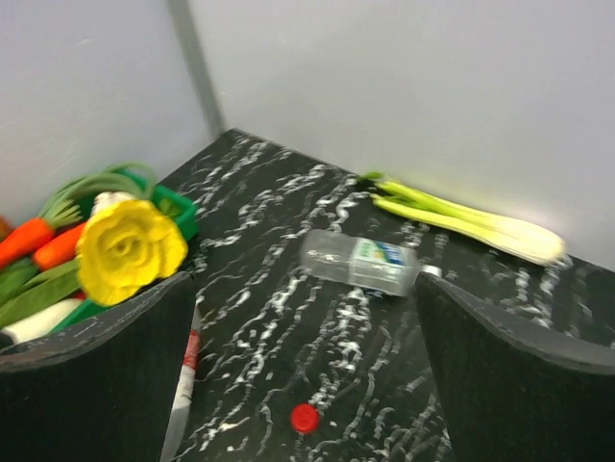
I need the width of the red cap at (304, 418). Answer in inches.
About 1.3 inches, judging by the image.
Who is nearer to the camera, the bottle at (368, 264) or the red cap at (304, 418)?
Should be the red cap.
